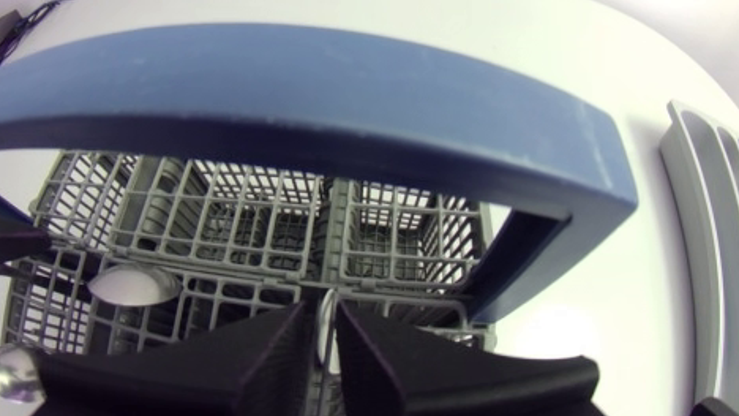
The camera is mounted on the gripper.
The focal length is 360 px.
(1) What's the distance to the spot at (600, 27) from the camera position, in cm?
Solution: About 40.8 centimetres.
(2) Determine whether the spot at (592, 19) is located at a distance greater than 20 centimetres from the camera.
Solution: Yep.
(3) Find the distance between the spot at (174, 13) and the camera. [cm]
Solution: About 39.0 centimetres.
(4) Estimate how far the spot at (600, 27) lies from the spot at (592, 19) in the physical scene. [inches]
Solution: About 0.8 inches.
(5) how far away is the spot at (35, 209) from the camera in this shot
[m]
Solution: About 0.126 metres.
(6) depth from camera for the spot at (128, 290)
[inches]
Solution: About 3.5 inches.
